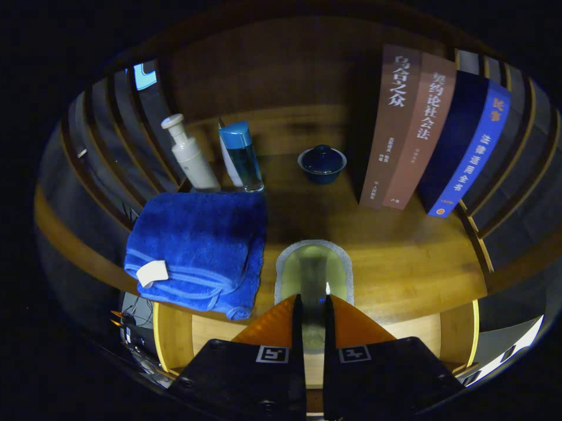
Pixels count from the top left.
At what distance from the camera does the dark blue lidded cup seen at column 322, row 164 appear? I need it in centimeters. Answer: Close to 27.6 centimeters.
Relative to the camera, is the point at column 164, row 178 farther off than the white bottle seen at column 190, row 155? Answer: Yep
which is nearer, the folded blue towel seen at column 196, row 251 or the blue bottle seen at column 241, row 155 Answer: The nearer one is the folded blue towel.
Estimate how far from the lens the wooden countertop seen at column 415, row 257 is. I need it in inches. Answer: 7.9 inches from the camera.
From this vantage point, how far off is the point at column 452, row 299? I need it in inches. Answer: Depth: 5.7 inches.
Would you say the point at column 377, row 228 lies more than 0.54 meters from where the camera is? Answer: Nope
